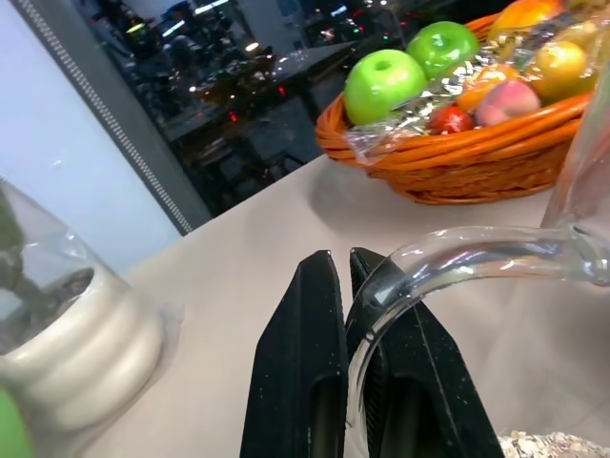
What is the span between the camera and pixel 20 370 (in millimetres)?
199

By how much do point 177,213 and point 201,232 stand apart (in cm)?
18.6

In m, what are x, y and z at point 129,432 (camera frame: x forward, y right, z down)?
(0.224, -0.106, 0.121)

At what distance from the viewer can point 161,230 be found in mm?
589

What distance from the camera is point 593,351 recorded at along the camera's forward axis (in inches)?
5.61

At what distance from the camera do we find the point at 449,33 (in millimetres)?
324

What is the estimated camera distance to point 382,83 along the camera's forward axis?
304 millimetres

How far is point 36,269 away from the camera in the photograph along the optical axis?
21.2cm

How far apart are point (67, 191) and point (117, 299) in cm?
37.9

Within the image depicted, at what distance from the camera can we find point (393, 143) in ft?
0.73

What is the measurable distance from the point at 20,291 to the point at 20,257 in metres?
0.02

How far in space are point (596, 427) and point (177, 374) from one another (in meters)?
0.22

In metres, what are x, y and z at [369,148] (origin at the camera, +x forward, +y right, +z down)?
(0.226, 0.038, -0.050)

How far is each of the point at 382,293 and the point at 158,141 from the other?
1.923 ft

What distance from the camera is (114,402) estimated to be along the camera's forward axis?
23.3cm

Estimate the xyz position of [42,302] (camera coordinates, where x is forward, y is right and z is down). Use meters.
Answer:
(0.212, -0.150, 0.041)

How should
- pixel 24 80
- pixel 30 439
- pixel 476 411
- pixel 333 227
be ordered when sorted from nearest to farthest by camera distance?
pixel 476 411 < pixel 30 439 < pixel 333 227 < pixel 24 80

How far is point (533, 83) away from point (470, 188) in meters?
0.07

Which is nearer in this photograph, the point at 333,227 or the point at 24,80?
the point at 333,227

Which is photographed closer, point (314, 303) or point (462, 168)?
point (314, 303)

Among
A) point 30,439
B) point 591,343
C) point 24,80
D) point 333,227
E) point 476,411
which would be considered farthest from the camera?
point 24,80

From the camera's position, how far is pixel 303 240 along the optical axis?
1.036 feet

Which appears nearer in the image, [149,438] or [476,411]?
[476,411]
